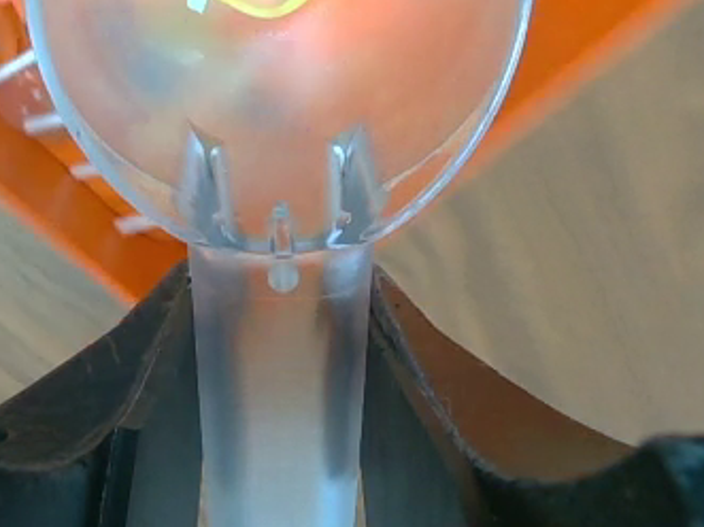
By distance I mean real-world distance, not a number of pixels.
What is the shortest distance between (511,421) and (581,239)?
27.0 centimetres

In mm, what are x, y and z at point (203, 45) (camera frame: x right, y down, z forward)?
(-19, -27, 101)

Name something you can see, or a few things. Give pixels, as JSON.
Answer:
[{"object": "clear scoop", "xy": [273, 39]}]

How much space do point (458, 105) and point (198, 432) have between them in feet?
0.18

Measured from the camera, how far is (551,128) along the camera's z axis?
306mm

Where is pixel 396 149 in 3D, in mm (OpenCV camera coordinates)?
(6, -15, 111)

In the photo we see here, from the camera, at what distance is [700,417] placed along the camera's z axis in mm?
430

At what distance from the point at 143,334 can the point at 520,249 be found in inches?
9.58

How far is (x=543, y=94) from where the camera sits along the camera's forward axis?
0.780ft

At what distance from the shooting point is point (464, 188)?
307 mm

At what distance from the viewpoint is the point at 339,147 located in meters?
0.11

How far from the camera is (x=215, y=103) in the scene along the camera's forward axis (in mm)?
105

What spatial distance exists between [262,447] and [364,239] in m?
0.03

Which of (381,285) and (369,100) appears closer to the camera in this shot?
(369,100)

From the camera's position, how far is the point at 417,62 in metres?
0.11

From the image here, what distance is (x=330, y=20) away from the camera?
0.10m

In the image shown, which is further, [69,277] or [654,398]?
[654,398]

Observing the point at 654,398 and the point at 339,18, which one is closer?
the point at 339,18
